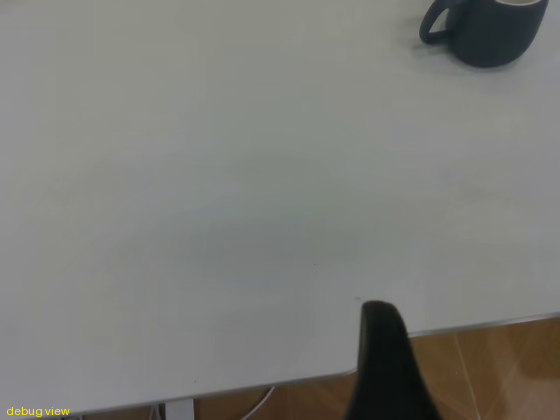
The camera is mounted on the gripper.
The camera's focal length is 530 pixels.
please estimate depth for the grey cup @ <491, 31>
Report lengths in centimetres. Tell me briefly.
Somewhere near 52.2 cm.
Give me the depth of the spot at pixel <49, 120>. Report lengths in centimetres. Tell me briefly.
The camera is 55.2 cm from the spot at pixel <49, 120>.
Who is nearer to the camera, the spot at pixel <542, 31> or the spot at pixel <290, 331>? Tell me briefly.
That's the spot at pixel <290, 331>.
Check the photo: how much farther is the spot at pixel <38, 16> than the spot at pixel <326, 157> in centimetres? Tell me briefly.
Depth difference is 8.6 cm.
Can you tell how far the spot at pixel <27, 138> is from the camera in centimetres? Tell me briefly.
Around 54.3 cm.
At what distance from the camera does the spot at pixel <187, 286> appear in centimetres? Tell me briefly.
47.4 cm from the camera.
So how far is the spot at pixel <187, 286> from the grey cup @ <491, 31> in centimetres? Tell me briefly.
About 37.6 cm.
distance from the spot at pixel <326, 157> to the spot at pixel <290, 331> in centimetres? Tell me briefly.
About 17.7 cm.
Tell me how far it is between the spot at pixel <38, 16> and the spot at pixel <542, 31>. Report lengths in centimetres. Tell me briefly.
56.4 cm or so.
